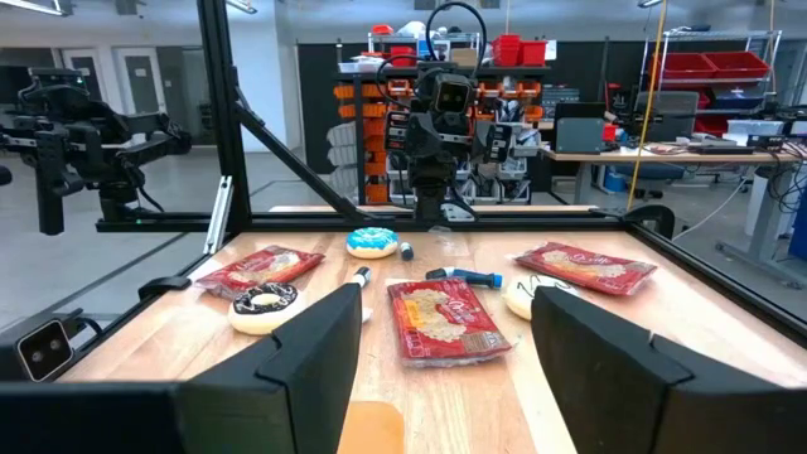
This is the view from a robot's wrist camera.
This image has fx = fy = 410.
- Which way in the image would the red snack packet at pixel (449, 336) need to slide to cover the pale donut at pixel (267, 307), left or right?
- Left.
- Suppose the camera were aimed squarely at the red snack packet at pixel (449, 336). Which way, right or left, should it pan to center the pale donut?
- Left.
